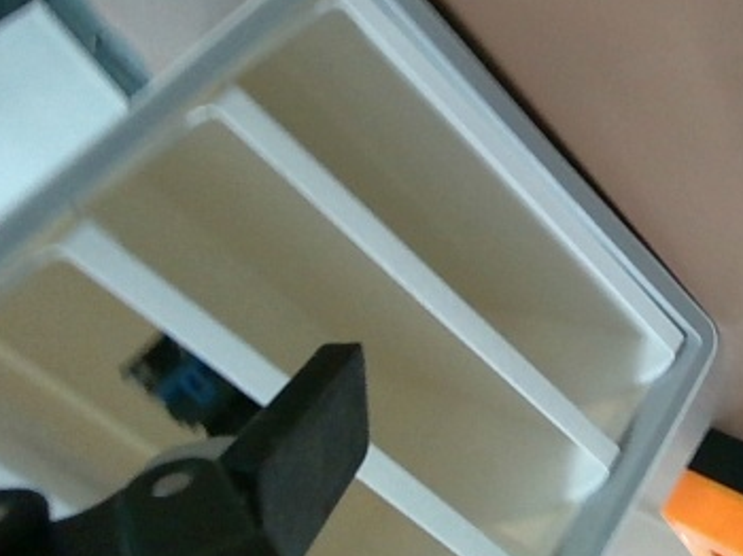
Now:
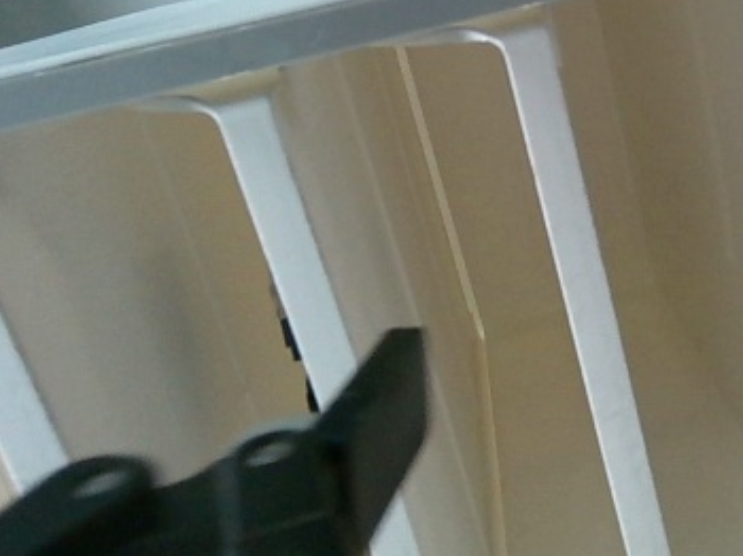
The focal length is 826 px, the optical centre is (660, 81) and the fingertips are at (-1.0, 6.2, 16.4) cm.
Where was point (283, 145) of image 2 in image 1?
[123, 245]
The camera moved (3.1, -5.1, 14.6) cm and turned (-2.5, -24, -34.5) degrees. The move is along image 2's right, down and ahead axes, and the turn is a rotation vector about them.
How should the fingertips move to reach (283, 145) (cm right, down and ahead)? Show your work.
Match in image 1: (123, 245)
Lens distortion: small
Corrected for the turn = (123, 245) rotated by (2.5, 24, 34.5) degrees = (524, -1)
Disparity in x = 524 − 283 = 241 px
Pixels from centre = 524 − 660 = -136 px
Depth = (focal length × move right − pixels from centre × move ahead) / disparity = (826 × 3.1 − (-136) × 14.6) / 241 = (2560.6 − (-1985.6)) / 241 = 4546.2 / 241 = 18.9 cm
Right of the camera = (x − centre x) × depth / focal length = (283 − 660) × 18.9 / 826 = -8.6 cm
Down from the camera = (y − centre y) × depth / focal length = (145 − 81) × 18.9 / 826 = 1.5 cm
From the fingertips = (right, down, depth) − fingertips = (-8.6, 1.5, 18.9) − (-1.0, 6.2, 16.4) = (-7.6, -4.7, 2.5) cm
Is that point where the fingertips would close? no
